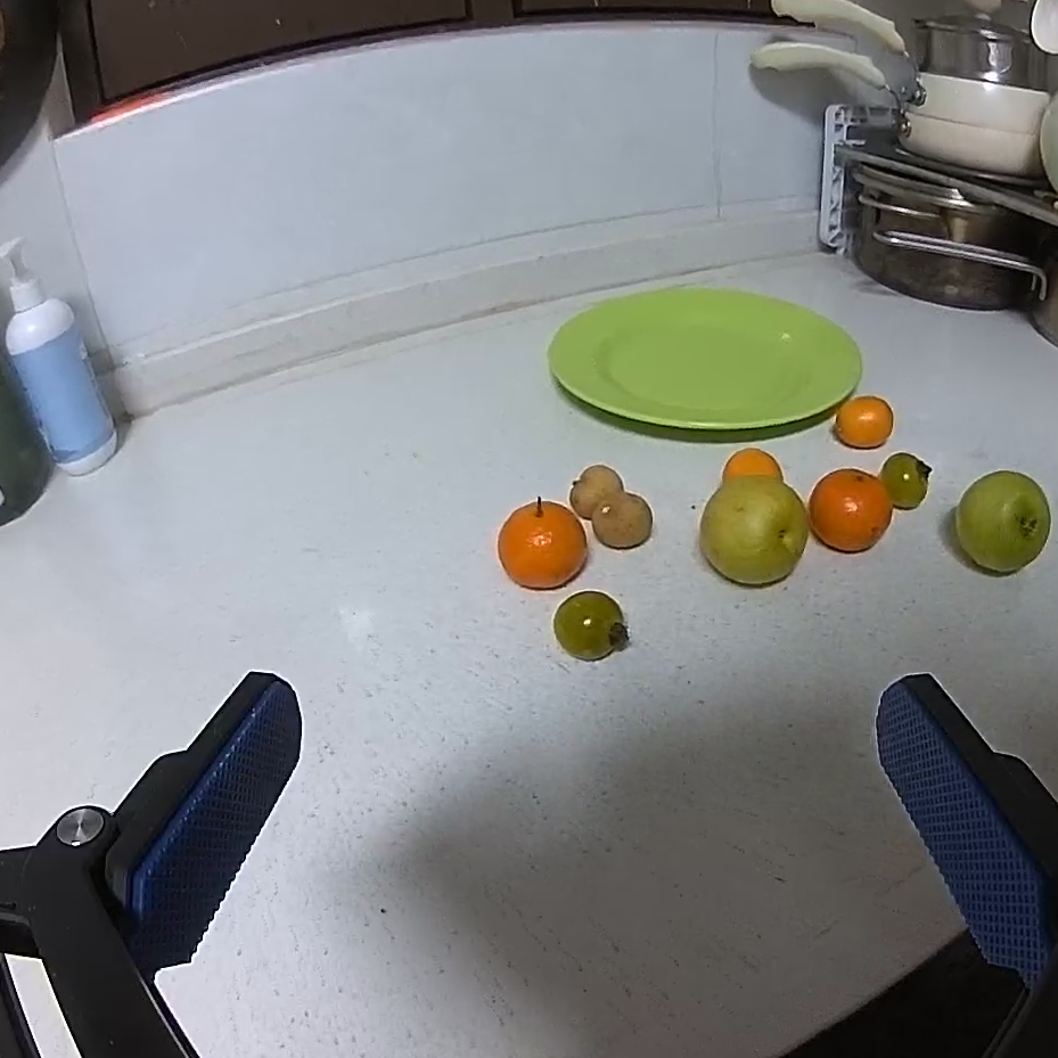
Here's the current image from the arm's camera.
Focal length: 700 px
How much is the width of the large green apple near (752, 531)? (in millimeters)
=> 50mm
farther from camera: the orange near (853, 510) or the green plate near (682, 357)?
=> the green plate
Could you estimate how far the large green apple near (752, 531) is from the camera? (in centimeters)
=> 29.7cm
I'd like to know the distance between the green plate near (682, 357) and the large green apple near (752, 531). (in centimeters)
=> 23.6cm
